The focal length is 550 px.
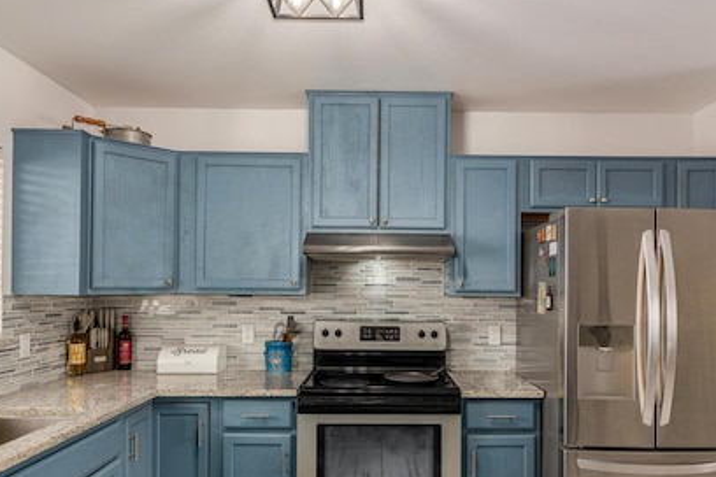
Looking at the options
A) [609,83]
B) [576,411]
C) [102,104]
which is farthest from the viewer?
[102,104]

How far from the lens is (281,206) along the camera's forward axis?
3059mm

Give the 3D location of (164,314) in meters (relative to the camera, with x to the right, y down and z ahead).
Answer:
(-1.15, 0.46, 3.30)

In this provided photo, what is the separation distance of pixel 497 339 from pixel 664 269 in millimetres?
1151

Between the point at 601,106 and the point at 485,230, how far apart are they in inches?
40.8

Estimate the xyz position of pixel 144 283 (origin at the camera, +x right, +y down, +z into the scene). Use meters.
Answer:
(-1.11, 0.24, 2.92)

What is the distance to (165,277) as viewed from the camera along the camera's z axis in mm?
2999

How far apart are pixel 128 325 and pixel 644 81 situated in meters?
3.14

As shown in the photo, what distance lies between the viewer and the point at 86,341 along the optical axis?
3067mm

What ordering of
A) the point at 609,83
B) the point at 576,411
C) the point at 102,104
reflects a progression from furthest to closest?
the point at 102,104
the point at 609,83
the point at 576,411

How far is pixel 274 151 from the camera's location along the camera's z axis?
330 cm

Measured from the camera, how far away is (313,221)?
9.87ft

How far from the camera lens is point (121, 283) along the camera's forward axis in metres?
2.85

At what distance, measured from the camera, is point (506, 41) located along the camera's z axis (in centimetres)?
242

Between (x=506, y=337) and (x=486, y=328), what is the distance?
0.42 ft

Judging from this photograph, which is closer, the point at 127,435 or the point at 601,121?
the point at 127,435

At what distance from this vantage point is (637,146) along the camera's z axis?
334cm

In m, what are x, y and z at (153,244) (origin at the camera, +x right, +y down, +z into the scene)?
(-1.08, 0.04, 2.97)

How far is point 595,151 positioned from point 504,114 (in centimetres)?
60

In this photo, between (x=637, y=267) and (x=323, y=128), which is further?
(x=323, y=128)

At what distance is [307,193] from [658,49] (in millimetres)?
1805

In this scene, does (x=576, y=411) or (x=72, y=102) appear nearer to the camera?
(x=576, y=411)

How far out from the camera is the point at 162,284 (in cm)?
298
